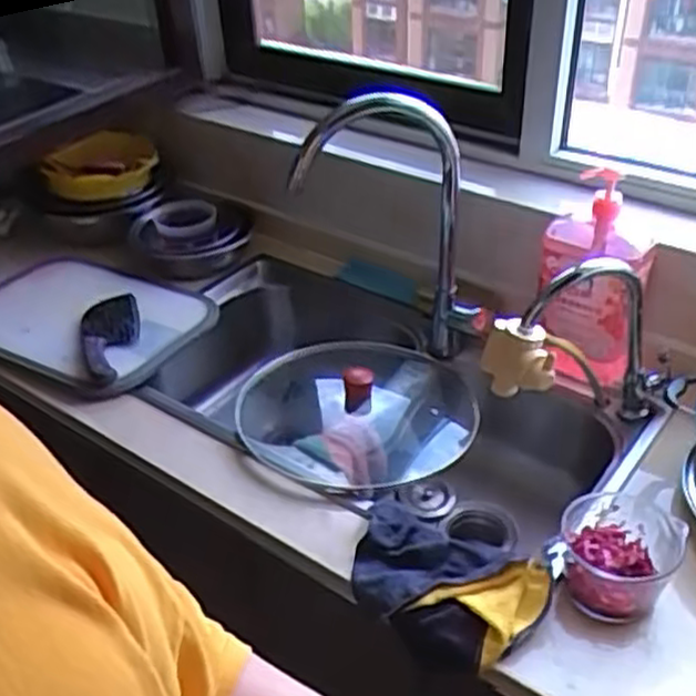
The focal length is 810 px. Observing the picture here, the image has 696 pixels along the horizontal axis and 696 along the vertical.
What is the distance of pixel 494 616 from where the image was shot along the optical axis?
0.777m

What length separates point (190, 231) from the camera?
52.75 inches

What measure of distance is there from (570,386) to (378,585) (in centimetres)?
42.7

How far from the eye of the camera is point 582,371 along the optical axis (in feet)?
3.453

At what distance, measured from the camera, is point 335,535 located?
887 millimetres

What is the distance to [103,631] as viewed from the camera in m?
0.255

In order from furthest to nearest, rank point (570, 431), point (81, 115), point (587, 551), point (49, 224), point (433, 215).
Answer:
point (81, 115), point (49, 224), point (433, 215), point (570, 431), point (587, 551)

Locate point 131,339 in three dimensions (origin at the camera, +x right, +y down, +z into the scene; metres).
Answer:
(-0.316, -0.012, 1.186)

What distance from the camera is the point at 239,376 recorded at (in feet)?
4.401

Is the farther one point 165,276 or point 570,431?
point 165,276

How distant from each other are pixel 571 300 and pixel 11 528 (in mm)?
890

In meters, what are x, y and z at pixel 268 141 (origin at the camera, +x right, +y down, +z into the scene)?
(-0.132, -0.344, 1.378)

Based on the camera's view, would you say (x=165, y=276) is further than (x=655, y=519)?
Yes

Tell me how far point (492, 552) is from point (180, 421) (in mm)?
449

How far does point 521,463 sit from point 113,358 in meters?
0.606

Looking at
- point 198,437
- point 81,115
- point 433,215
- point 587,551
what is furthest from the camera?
point 81,115

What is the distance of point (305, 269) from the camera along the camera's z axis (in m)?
1.338

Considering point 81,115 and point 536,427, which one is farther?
point 81,115

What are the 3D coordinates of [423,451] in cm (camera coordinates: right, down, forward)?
(10.6, 14.5, 112.4)

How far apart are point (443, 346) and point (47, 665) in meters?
0.972

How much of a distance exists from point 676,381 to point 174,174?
3.127 ft

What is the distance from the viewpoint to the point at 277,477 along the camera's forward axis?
3.222 feet

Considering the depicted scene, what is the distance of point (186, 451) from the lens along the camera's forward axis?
101.5 cm
